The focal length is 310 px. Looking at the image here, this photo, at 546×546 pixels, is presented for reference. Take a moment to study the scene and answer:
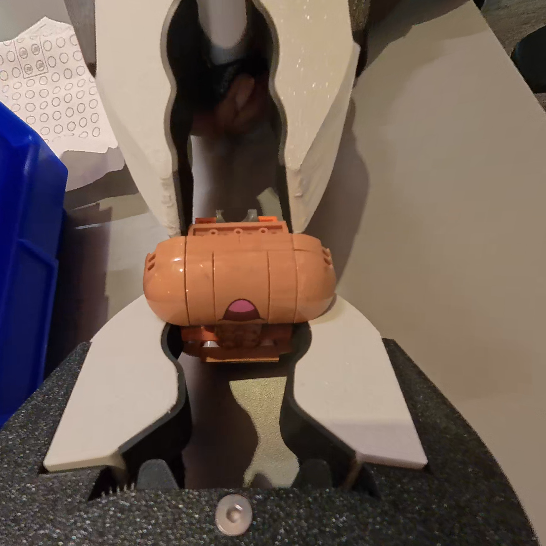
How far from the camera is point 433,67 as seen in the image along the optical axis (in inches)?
8.69

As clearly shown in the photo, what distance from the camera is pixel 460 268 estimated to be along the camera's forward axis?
6.37 inches

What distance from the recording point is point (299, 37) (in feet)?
0.318

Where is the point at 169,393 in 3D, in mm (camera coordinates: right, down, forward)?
(-26, 29, 70)

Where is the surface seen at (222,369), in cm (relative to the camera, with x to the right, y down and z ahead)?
(-2.6, 4.8, 14.6)

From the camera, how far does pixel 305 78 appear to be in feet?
0.316

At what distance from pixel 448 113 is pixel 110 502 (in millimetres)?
239

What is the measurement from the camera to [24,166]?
5.63 inches

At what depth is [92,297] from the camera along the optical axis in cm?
16.7

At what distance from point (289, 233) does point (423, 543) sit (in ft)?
0.263

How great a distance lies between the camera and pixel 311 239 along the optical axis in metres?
0.100

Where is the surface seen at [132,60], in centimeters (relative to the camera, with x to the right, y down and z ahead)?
(-4.3, -6.2, 9.4)

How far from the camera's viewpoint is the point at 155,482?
0.051 meters

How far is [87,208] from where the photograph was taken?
195 millimetres

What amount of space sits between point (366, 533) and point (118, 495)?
4.0 centimetres

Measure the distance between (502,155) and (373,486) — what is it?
7.63 inches
